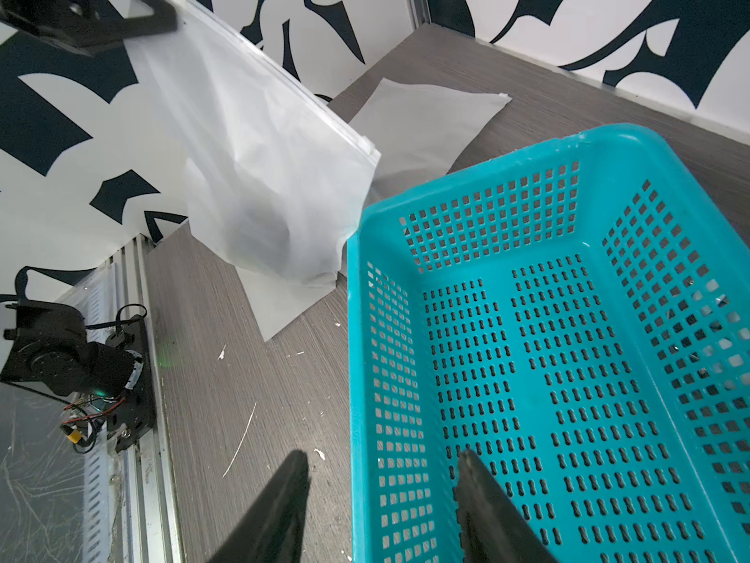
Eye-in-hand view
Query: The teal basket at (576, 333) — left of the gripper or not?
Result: Nope.
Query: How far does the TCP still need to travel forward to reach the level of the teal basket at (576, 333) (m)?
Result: 0.185
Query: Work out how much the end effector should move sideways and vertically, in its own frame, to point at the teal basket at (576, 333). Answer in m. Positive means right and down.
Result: 0.174, 0.083
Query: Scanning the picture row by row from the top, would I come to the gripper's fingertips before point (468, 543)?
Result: Yep.
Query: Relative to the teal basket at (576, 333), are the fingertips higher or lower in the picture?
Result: Lower.
